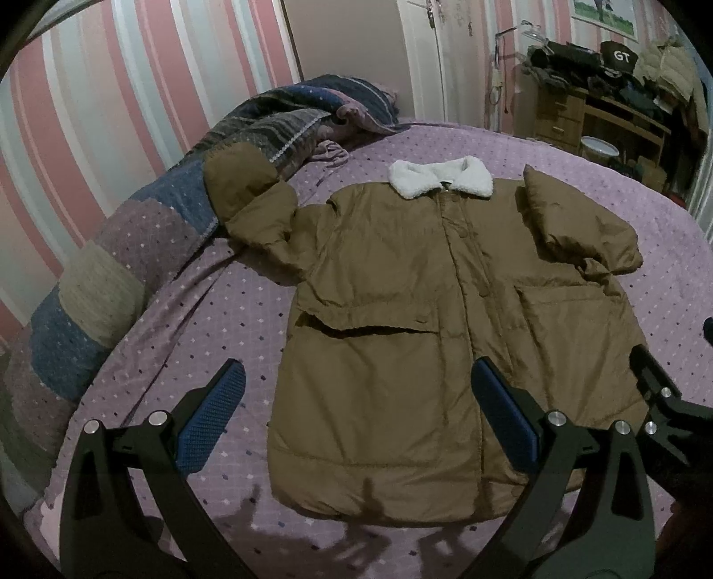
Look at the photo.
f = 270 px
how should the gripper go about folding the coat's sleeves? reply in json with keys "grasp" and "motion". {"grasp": "pinch the fabric near the cuff", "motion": "lift gently and fold the sleeve inward across the front, then repeat on the other side"}
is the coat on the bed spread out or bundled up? it's spread out mostly flat on the bed.
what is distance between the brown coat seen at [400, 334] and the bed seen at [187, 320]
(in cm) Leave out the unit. 40.8
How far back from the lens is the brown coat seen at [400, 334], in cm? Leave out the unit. 34.5
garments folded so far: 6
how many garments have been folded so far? 6 garments have been folded so far.
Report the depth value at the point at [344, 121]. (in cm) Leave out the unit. 78.3
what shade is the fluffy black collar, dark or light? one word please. light
